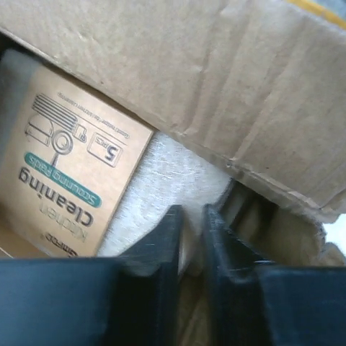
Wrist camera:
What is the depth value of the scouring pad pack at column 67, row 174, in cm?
Approximately 15.5 cm.
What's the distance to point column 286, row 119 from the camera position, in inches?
Approximately 3.5 in.
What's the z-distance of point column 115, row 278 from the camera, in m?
Approximately 0.037 m.
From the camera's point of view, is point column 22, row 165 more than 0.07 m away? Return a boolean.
True
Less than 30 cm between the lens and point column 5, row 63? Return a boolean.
True
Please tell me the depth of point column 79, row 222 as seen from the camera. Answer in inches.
Approximately 6.3 in.
